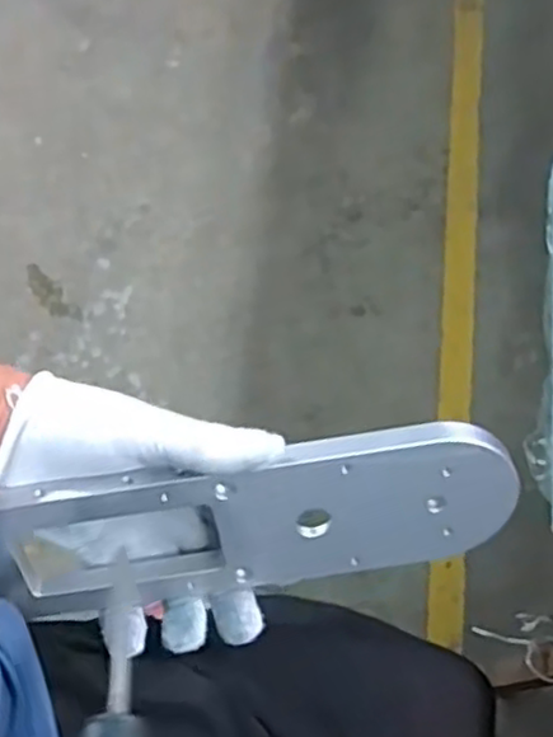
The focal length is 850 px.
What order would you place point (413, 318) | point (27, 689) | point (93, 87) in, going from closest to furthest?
point (27, 689), point (413, 318), point (93, 87)

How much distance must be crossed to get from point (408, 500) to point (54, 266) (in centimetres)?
78.1

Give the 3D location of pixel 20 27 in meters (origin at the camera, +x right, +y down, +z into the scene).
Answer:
(-0.352, -0.467, 1.216)

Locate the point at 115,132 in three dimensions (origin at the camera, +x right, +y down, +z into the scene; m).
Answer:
(-0.211, -0.305, 1.143)

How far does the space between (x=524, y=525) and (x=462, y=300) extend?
29.0 cm

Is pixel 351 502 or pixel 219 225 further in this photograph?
pixel 219 225

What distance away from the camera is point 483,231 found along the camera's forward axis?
1.12 m

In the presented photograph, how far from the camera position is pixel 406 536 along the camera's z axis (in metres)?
0.42

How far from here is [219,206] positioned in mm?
1101

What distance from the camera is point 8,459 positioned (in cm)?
39.4

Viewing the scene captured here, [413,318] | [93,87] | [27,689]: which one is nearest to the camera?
[27,689]

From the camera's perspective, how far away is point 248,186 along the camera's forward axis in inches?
43.98

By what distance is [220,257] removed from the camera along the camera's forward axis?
1.08m

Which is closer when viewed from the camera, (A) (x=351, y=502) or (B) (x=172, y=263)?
(A) (x=351, y=502)

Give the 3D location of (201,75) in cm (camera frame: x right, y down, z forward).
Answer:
(-10.2, -39.2, 119.2)

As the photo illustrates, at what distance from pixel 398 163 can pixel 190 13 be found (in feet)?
1.22

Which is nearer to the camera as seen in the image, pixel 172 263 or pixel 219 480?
pixel 219 480

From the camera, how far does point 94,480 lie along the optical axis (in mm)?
396

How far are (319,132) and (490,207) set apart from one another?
24.3 centimetres

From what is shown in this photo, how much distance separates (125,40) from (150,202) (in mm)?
265

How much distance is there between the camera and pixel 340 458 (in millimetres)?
387

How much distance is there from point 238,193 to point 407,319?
0.887 feet

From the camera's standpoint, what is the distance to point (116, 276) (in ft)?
3.54
